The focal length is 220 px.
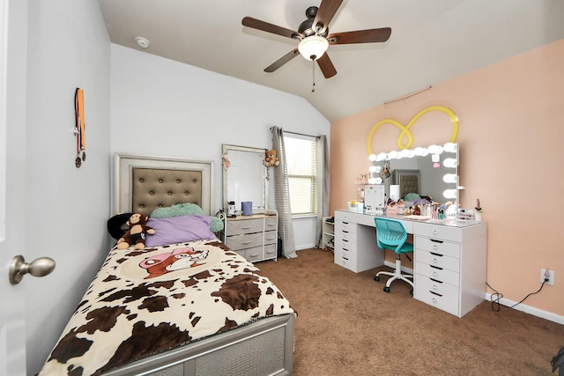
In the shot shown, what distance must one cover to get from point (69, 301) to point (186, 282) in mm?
732

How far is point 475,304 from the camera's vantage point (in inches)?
83.5

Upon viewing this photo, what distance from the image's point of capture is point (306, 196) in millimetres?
4039

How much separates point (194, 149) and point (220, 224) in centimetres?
112

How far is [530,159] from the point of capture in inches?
78.9

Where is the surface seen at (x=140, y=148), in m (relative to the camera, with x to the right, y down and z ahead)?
(-1.72, -0.48, 2.65)

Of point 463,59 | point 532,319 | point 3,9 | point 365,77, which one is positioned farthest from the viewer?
point 365,77

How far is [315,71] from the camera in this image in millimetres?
3051

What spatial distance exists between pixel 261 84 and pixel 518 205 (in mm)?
3463

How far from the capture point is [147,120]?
2693 mm

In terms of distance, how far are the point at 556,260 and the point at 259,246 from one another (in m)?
3.00

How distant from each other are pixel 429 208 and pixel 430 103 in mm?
1310

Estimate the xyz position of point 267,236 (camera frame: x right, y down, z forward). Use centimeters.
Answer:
(-22, 72, 325)

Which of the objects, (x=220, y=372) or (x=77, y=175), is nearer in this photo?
(x=220, y=372)

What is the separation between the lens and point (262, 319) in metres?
1.20

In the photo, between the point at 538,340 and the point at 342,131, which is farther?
the point at 342,131

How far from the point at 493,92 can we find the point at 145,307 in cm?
342

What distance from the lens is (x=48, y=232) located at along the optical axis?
3.46 ft

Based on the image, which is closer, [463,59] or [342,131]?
[463,59]

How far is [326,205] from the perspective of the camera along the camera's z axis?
4047 millimetres

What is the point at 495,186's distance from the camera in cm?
221

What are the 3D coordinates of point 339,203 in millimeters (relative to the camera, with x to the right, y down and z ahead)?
(1071, 294, 4035)

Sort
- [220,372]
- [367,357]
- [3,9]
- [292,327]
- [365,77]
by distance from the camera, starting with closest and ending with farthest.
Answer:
[3,9] → [220,372] → [292,327] → [367,357] → [365,77]
